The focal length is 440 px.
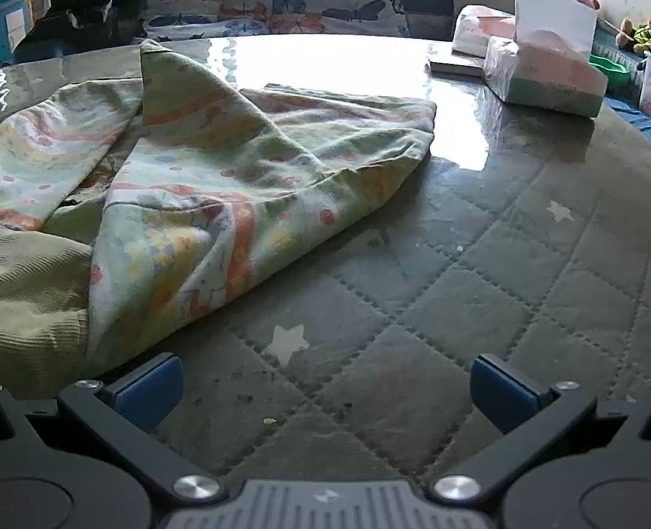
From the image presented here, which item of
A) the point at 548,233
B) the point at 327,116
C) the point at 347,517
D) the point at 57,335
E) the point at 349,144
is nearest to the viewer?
the point at 347,517

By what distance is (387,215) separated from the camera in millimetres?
255

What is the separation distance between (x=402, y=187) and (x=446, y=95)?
0.201 meters

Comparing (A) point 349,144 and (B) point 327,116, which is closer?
(A) point 349,144

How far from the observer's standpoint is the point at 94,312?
0.465 ft

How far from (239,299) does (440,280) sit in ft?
0.322

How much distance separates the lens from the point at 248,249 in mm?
208

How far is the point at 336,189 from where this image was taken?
24.5 centimetres

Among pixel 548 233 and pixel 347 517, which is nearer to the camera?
pixel 347 517

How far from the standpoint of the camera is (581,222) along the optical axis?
263mm

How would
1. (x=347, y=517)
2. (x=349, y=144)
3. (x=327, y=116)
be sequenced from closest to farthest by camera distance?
(x=347, y=517), (x=349, y=144), (x=327, y=116)

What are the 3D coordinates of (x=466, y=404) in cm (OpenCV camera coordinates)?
(5.6, 5.6, 16.4)

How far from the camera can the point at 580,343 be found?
0.186 metres

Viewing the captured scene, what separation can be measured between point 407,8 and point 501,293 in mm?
1947

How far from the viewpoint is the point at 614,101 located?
1369 millimetres

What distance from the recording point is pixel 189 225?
8.13 inches

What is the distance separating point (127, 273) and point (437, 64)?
1.446 feet

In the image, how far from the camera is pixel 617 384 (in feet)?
0.549

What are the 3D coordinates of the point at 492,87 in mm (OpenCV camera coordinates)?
(183, -192, 433)

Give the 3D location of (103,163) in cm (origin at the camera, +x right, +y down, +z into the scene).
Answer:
(-15.9, -7.1, 28.4)

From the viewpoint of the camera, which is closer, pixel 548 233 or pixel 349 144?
pixel 548 233

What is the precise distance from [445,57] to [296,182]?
36.3cm

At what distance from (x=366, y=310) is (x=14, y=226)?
19.7 centimetres
